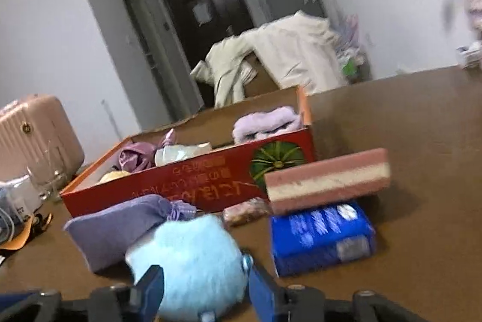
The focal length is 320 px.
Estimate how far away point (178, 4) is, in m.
4.186
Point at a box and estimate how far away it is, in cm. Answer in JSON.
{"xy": [197, 184], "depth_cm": 33.6}
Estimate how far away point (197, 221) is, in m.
0.250
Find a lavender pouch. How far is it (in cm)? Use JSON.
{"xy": [115, 231], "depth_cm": 27.9}
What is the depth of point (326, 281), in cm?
20.6
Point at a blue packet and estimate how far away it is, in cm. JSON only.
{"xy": [321, 238], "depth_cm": 21.0}
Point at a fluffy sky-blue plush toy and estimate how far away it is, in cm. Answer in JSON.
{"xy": [188, 270], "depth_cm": 21.7}
